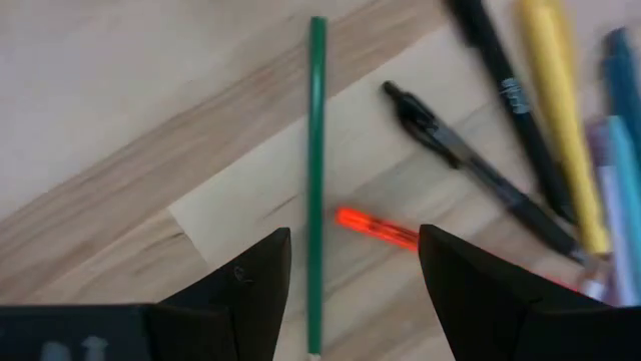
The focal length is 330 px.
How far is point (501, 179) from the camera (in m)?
0.157
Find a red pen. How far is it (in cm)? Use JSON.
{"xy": [376, 230], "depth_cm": 15.4}
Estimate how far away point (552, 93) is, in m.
0.154
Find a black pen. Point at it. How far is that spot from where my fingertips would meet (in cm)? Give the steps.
Where the fingertips would meet: pixel (353, 240), depth ≈ 11.0 cm
Black pen: pixel (474, 168), depth ≈ 15.6 cm
Forward = object depth − fingertip depth = 15.6 − 11.0 = 4.6 cm
Right of the fingertips ≈ 6.3 cm
Down from the fingertips ≈ -2.6 cm
Distance = √(forward² + right² + down²) = √(4.6² + 6.3² + (-2.6)²) = 8.2 cm
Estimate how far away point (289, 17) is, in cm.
14.6
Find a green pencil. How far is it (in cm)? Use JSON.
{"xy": [315, 181], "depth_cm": 15.2}
